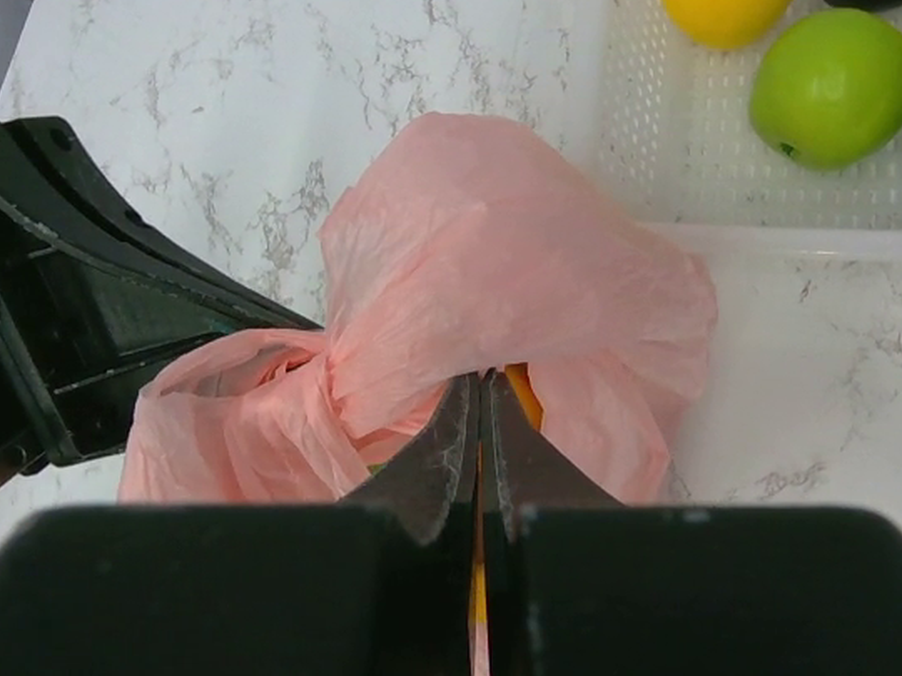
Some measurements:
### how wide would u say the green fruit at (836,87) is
0.076 metres

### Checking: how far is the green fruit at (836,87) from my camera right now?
0.317 metres

